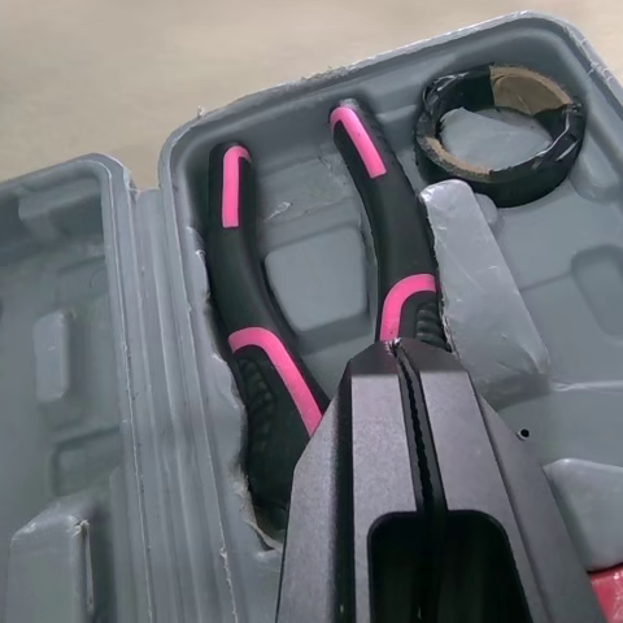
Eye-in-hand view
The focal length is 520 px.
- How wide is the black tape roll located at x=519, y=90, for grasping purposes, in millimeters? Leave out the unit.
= 43
